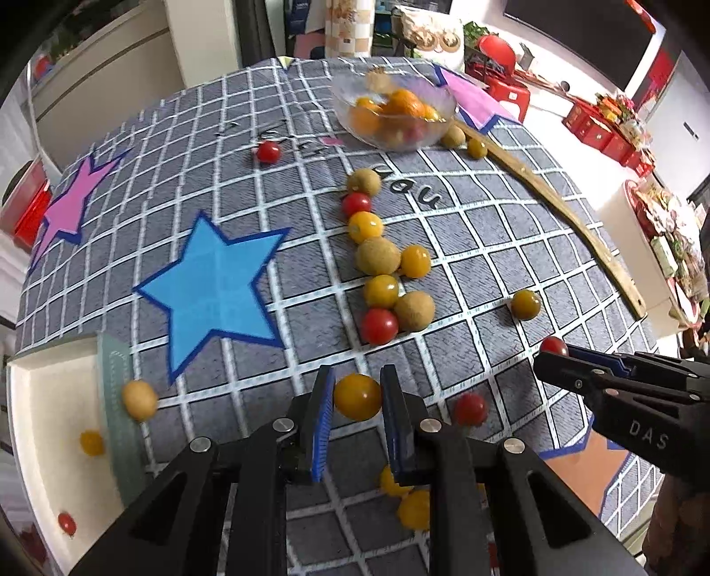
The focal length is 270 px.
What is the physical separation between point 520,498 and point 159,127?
0.482 meters

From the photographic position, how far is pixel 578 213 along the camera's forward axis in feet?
0.756

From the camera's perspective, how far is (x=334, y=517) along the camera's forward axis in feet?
0.403

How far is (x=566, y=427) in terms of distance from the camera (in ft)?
0.483

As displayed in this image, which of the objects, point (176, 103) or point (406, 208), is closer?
point (406, 208)

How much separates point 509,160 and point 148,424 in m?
0.405

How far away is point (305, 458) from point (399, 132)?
9.24 inches

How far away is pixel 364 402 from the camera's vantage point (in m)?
0.110

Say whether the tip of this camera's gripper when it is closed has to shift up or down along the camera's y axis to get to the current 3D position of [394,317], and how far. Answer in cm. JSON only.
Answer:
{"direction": "up", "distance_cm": 2.6}

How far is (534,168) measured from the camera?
250 mm

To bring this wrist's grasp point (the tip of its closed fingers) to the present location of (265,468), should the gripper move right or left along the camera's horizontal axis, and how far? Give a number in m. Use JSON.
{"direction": "left", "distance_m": 0.024}

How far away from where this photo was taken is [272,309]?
168 mm

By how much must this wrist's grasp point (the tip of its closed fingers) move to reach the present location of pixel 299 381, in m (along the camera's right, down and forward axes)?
(-0.034, 0.011, 0.022)

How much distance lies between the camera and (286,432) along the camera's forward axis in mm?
74

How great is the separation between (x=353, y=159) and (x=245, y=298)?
154 mm

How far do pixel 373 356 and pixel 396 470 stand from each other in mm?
95

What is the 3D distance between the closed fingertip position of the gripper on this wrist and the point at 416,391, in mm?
47

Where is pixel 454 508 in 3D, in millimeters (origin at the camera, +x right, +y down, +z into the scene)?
(22, 47, 46)

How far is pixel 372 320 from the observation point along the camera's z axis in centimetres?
15.2

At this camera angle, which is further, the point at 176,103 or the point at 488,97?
the point at 488,97

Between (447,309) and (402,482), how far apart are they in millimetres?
127

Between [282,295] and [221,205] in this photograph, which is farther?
[221,205]

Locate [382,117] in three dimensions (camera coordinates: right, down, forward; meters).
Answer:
(0.020, -0.149, 0.183)

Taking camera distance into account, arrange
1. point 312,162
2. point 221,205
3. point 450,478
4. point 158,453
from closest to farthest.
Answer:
point 450,478 < point 158,453 < point 221,205 < point 312,162

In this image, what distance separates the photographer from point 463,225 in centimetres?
20.4

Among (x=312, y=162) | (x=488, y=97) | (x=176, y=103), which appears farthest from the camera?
(x=488, y=97)

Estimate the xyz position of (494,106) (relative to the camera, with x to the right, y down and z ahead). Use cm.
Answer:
(20.4, -29.3, 29.3)
